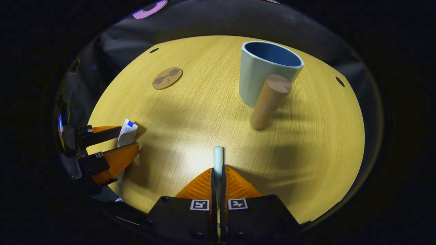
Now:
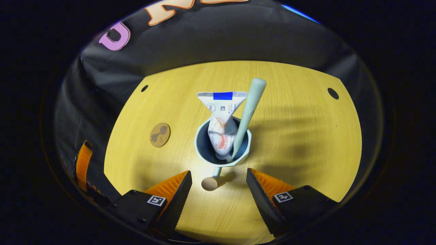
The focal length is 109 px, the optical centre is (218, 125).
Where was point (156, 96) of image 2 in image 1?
[169, 50]
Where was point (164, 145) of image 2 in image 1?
[170, 86]
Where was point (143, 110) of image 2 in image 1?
[149, 62]
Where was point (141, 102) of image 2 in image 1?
[148, 57]
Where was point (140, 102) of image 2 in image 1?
[147, 57]
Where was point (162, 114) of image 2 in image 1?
[174, 61]
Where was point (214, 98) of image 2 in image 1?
moved
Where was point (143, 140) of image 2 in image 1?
[142, 86]
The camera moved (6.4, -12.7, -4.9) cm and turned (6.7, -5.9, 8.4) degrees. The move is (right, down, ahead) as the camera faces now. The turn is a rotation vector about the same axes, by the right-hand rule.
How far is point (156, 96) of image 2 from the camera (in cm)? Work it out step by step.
Match in image 1: (169, 50)
Lens distortion: too large to triangulate
Estimated depth ≈ 41.5 cm
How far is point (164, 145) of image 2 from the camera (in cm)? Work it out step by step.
Match in image 1: (170, 86)
Lens distortion: too large to triangulate
Estimated depth ≈ 29.2 cm
